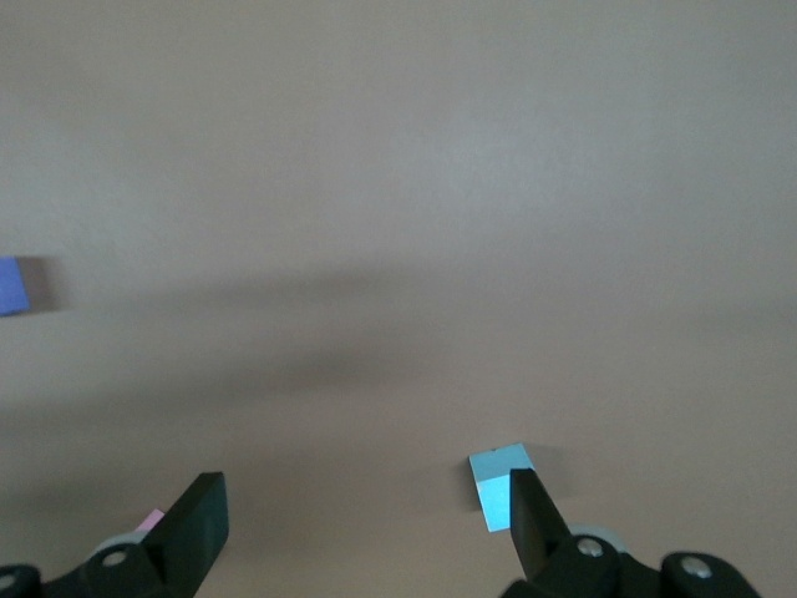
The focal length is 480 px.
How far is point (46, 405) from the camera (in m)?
0.547
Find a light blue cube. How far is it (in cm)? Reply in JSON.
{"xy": [491, 466], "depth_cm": 51.2}
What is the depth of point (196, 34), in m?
0.469
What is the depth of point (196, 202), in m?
0.499
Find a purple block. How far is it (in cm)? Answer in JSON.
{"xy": [15, 302], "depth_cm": 50.5}
